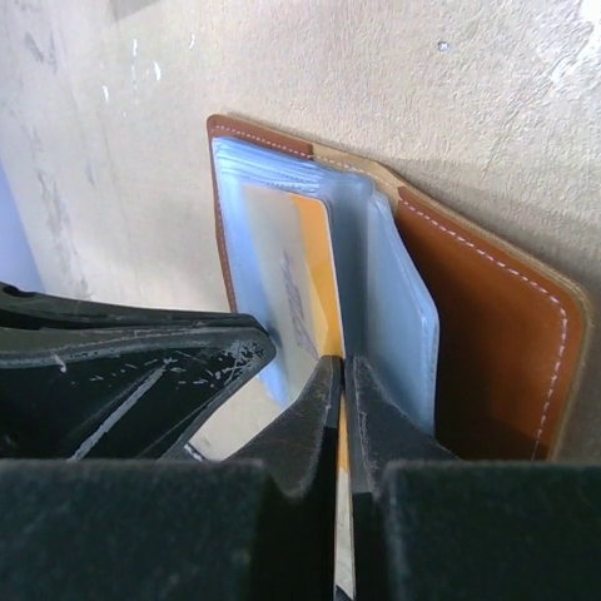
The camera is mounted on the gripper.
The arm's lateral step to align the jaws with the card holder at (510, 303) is 3.7 cm right.
